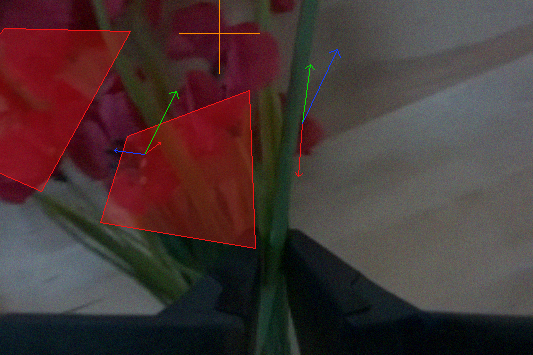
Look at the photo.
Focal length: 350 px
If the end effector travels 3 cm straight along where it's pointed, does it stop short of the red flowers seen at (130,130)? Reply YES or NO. NO
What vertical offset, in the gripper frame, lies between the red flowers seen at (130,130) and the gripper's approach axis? Nudge it 3.4 cm up.
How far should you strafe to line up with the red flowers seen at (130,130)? 4.7 cm to the left, approximately.
